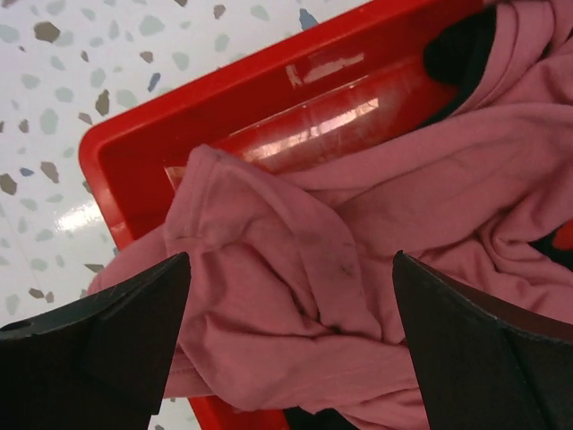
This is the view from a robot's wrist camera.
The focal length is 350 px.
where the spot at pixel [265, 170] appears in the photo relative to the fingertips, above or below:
above
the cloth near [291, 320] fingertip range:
3 inches
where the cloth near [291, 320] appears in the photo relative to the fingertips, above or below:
below
